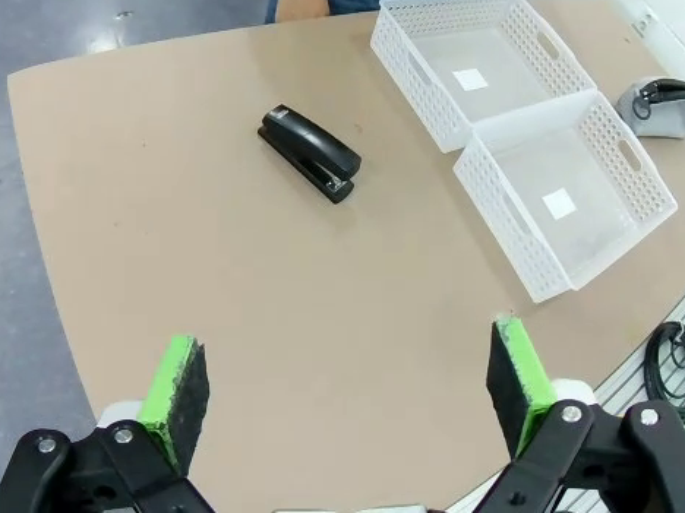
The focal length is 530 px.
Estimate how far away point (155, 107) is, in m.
0.56
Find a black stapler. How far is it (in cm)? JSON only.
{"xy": [308, 151], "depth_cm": 54.0}
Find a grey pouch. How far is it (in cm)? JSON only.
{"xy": [660, 108], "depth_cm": 76.9}
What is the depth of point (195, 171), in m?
0.53
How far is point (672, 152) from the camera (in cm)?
82.6
